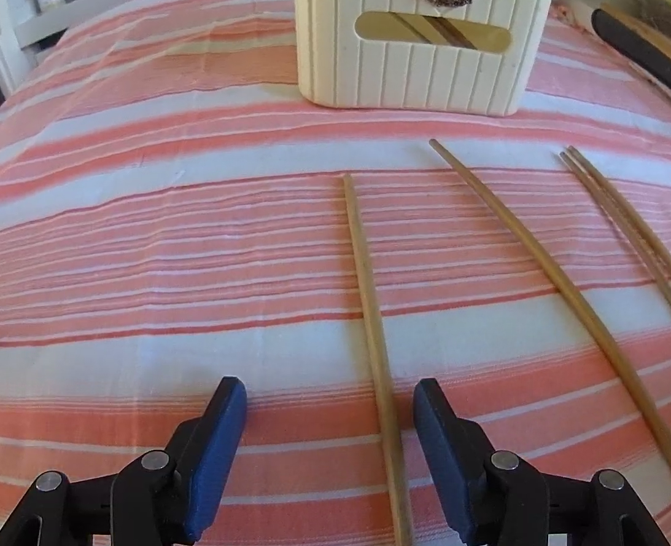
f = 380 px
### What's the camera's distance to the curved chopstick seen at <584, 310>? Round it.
14 centimetres

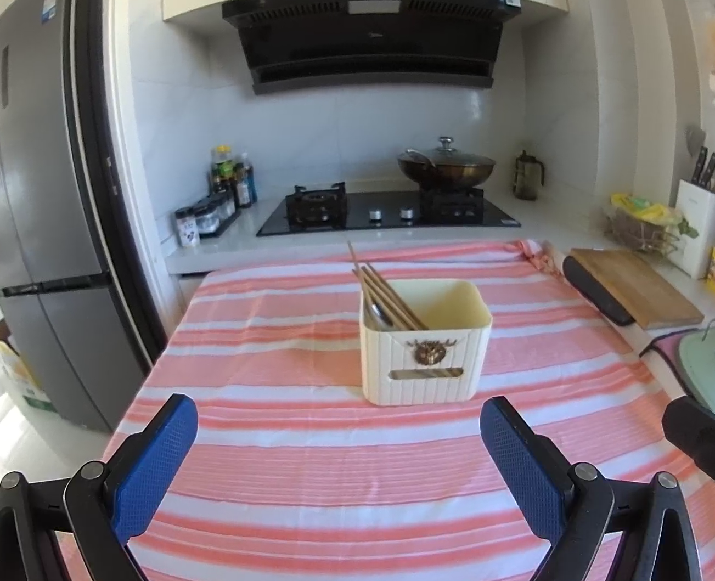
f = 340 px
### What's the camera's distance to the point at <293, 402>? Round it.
45 centimetres

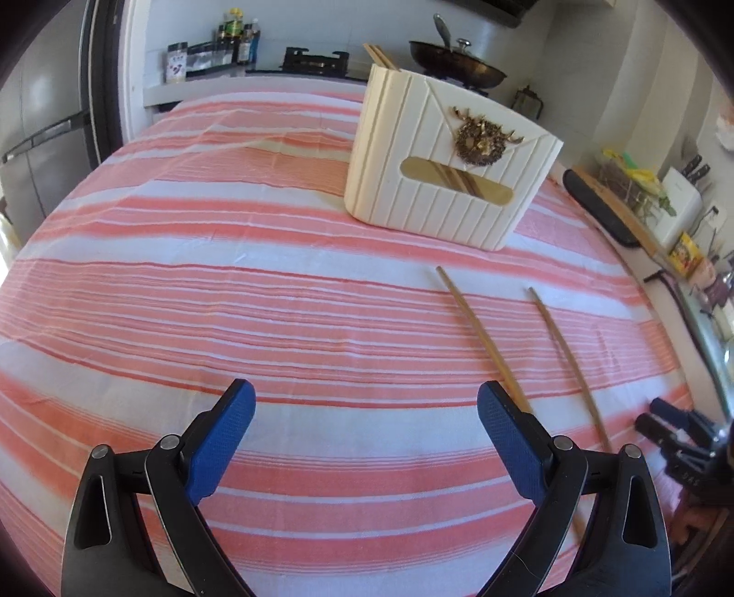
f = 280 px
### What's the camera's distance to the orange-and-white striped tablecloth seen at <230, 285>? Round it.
16 centimetres

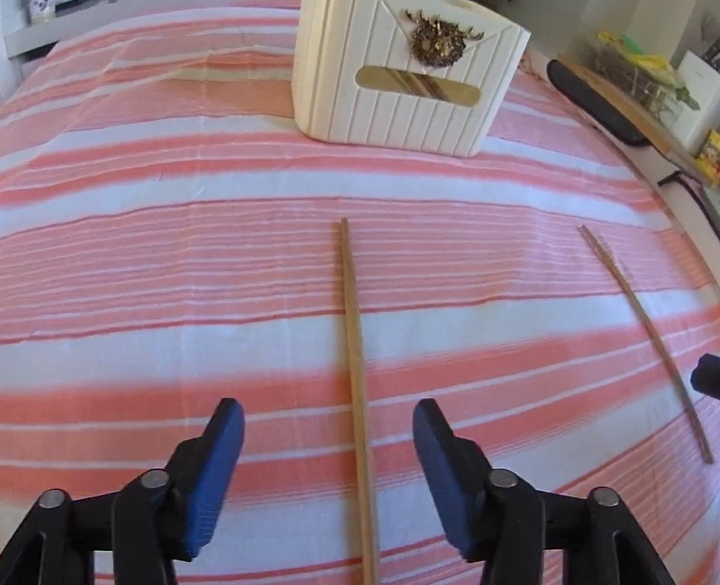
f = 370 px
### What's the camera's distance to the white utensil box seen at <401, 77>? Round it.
22 centimetres

